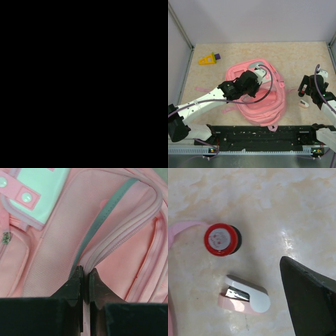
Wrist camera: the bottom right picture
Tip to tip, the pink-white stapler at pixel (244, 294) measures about 5.7 cm.
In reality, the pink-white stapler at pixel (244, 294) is 3.8 cm wide.
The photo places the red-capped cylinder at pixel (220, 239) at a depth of 19.5 cm.
